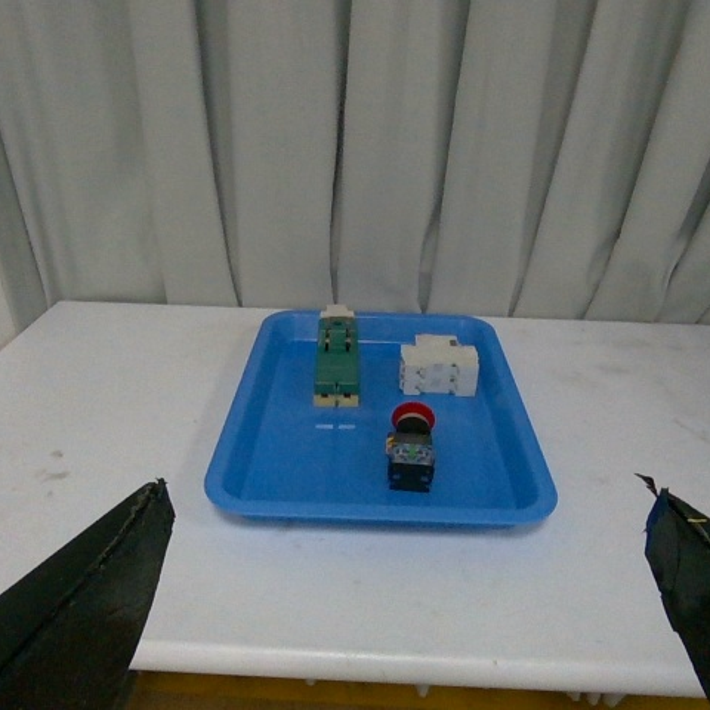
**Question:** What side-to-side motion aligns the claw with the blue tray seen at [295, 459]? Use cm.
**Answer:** 5.4 to the left

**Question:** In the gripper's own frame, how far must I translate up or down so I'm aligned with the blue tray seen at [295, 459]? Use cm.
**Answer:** 25.5 down

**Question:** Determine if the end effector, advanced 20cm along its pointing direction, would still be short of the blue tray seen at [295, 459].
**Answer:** yes

